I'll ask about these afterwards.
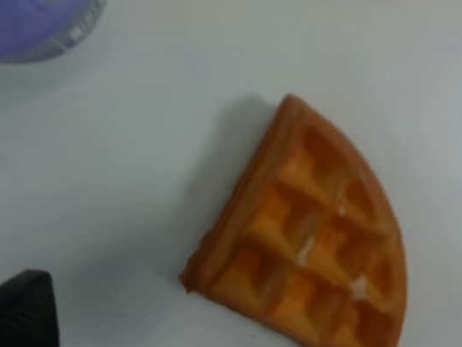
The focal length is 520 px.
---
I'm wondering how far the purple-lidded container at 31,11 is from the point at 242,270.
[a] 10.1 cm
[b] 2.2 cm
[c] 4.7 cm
[a]
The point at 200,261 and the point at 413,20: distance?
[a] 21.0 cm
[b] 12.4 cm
[b]
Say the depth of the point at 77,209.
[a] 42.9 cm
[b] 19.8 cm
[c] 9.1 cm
[b]
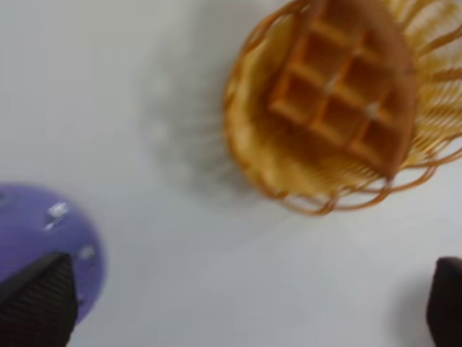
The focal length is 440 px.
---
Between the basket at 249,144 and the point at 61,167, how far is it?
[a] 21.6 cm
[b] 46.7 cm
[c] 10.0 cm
[c]
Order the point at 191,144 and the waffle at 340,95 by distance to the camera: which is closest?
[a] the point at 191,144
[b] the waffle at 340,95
[b]
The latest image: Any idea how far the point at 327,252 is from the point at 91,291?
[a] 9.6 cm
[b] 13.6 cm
[b]
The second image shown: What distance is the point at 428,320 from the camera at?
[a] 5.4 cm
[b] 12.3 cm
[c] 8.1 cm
[b]
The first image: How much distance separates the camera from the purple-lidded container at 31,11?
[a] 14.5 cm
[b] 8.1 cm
[a]
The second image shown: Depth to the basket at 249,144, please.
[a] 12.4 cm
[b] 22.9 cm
[b]
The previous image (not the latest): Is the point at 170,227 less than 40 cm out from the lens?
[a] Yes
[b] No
[a]
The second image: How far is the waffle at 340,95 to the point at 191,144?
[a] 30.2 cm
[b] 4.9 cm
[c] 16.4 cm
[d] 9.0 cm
[d]
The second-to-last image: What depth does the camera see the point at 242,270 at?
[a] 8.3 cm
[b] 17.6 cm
[b]
